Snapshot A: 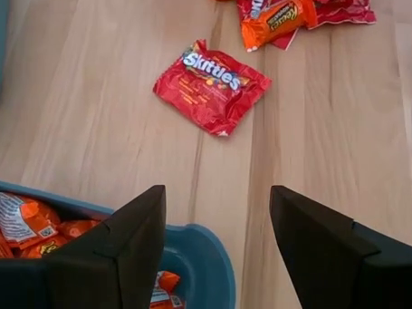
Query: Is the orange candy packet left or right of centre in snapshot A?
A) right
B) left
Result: B
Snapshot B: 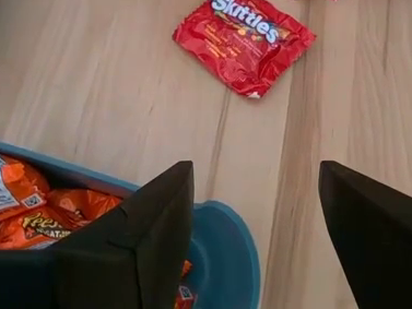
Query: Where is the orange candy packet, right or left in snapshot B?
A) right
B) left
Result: B
